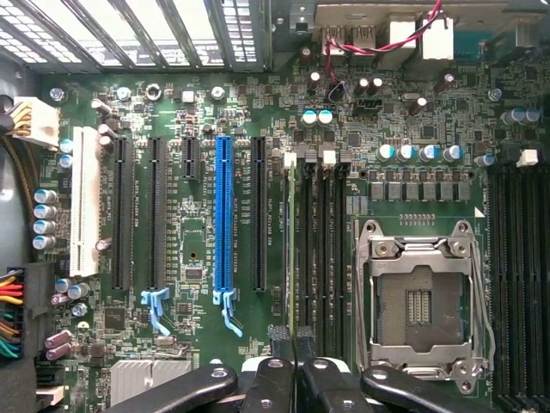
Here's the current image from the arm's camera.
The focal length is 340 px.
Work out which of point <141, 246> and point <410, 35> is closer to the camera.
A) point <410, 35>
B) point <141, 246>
A) point <410, 35>

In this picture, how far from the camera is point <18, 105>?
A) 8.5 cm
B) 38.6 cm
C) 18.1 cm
C) 18.1 cm

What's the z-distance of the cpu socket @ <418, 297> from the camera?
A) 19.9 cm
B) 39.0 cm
A) 19.9 cm

